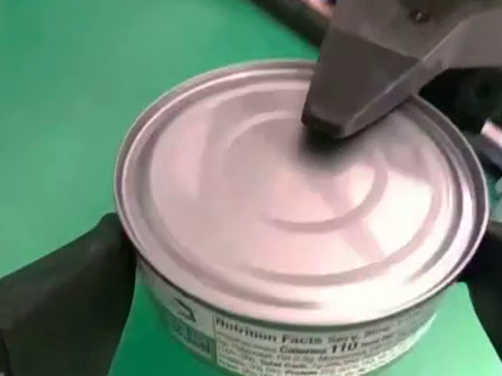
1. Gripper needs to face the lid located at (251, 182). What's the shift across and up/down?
1.2 cm left and 1.5 cm up
